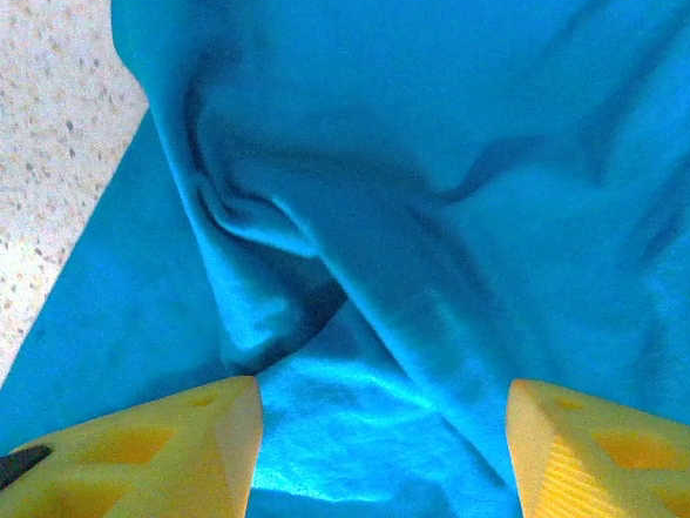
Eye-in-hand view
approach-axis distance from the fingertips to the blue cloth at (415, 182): 3.7 inches
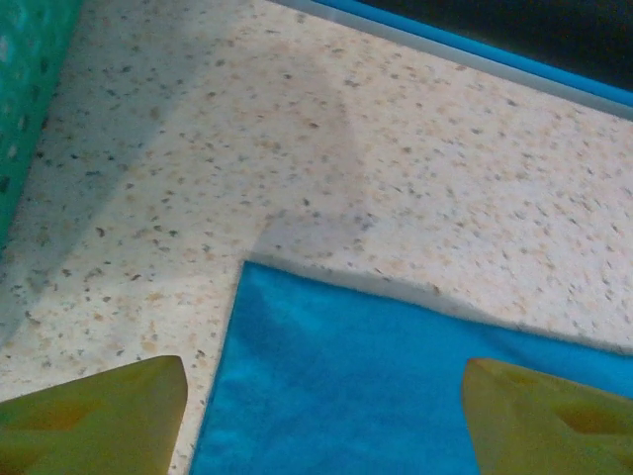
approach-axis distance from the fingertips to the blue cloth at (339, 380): 1.6 inches
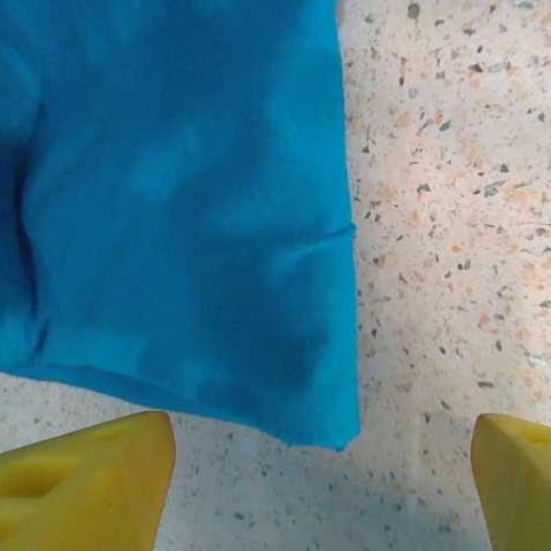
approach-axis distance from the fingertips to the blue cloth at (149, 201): 3.4 inches
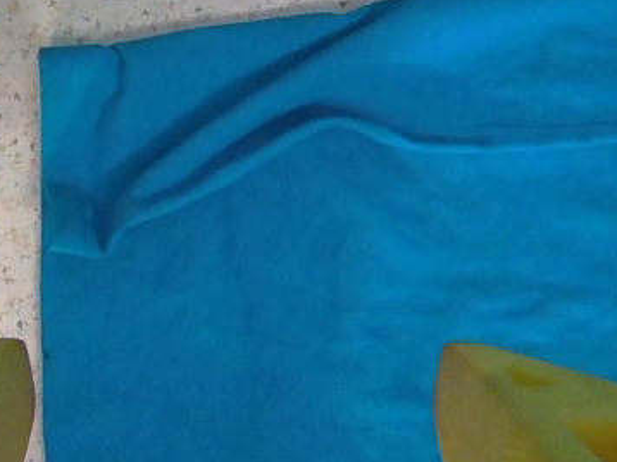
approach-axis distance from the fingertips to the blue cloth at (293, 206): 7.1 inches
